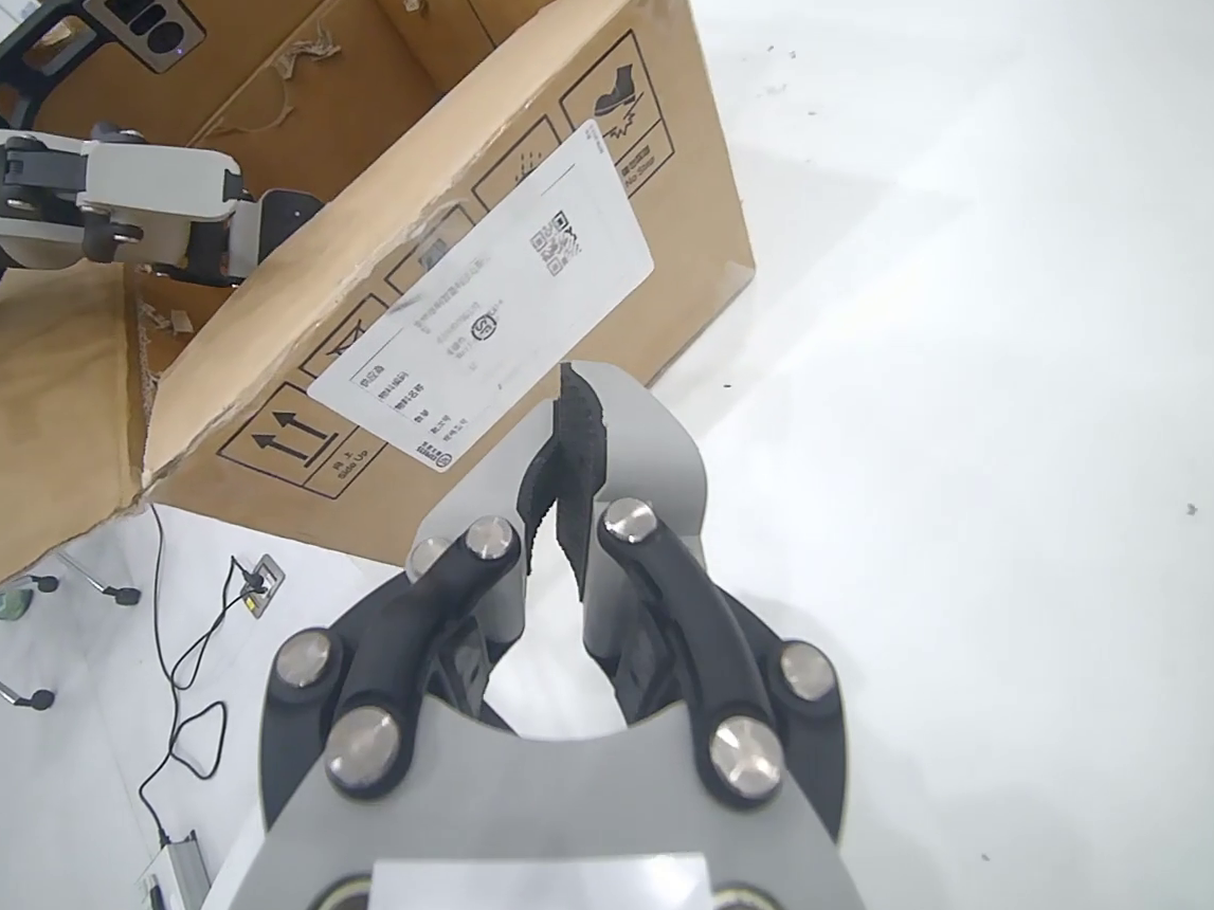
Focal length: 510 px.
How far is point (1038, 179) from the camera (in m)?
0.22
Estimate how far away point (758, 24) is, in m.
0.35
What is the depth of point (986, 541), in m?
0.18
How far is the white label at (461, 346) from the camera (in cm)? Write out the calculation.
Physical size: about 12.6 cm
Edge pixels: (372, 433), (624, 191)
Size in pixels = sqrt((624 - 372)^2 + (433 - 191)^2) = 349 px
Distance = focal length * physical size / size in pixels = 510 * 12.6 / 349 = 18.4 cm
